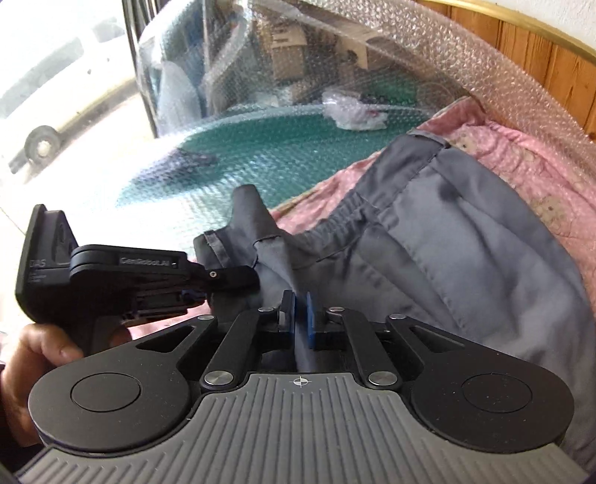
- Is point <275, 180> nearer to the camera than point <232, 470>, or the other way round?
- Point <232, 470>.
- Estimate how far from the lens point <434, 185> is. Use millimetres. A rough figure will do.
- 272 mm.
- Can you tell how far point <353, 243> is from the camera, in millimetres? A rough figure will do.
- 290 mm.
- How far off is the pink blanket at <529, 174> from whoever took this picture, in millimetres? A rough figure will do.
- 307 mm.
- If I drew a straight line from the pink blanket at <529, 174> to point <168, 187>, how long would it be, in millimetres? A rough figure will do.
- 575 mm.
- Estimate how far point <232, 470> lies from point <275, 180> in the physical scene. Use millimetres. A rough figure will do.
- 378 mm.
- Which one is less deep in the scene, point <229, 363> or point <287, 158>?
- Point <229, 363>.
